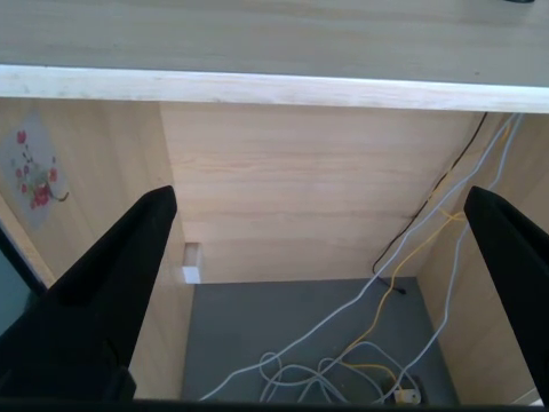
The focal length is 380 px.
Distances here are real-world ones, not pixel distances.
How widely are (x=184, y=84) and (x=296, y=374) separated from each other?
3.133ft

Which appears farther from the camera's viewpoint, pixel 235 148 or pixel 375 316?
pixel 375 316

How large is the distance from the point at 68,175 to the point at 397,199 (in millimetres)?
778

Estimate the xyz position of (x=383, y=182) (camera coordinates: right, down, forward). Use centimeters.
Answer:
(26.3, -5.5, 91.6)

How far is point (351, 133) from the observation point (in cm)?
80.7

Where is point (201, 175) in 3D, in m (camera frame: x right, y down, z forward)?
(-0.163, -0.065, 0.854)

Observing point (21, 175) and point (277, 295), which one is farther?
point (277, 295)

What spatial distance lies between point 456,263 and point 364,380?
406mm

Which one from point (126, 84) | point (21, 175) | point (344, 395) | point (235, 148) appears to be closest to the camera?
point (126, 84)

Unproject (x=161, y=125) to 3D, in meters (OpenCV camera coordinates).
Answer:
(-0.220, -0.155, 0.750)

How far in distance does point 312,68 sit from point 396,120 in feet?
2.00

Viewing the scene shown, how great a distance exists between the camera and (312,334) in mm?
1084

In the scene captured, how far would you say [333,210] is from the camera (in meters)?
0.98

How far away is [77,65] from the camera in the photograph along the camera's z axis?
229 mm

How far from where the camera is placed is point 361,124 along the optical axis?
79.3cm

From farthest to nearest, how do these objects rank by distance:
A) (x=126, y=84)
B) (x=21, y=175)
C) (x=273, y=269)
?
(x=273, y=269), (x=21, y=175), (x=126, y=84)

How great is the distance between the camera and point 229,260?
1091 millimetres

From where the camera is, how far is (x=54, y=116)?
0.35m

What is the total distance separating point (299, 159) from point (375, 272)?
21.05 inches

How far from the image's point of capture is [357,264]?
1154 millimetres

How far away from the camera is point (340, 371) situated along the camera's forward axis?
1031 mm

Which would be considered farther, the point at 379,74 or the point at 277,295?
the point at 277,295

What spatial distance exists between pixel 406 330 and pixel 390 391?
0.611ft
